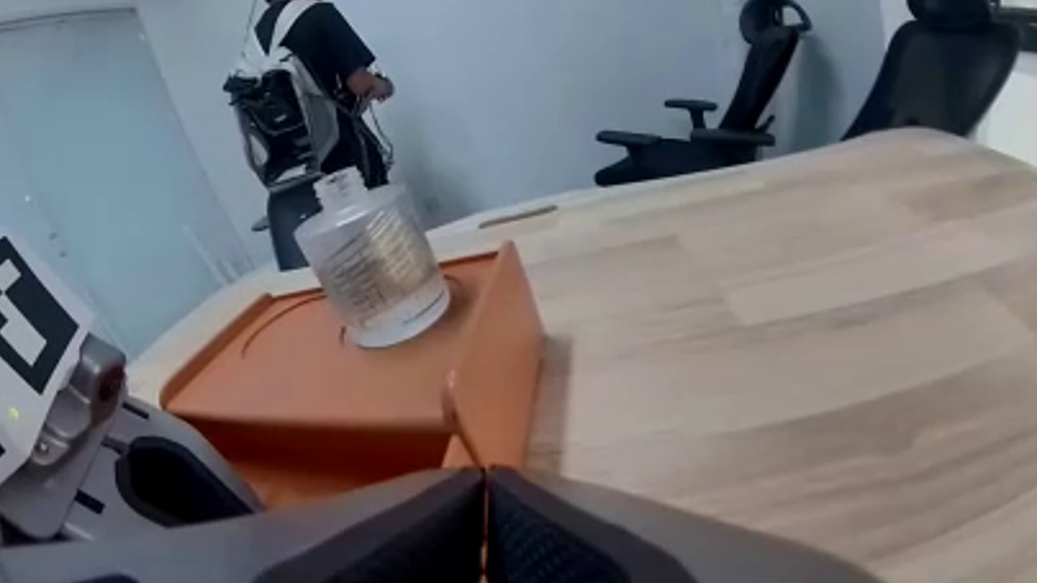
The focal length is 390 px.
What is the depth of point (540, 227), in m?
0.48
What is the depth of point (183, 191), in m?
2.06
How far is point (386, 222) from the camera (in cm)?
19.3
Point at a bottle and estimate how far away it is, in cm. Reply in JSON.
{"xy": [365, 247], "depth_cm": 19.1}
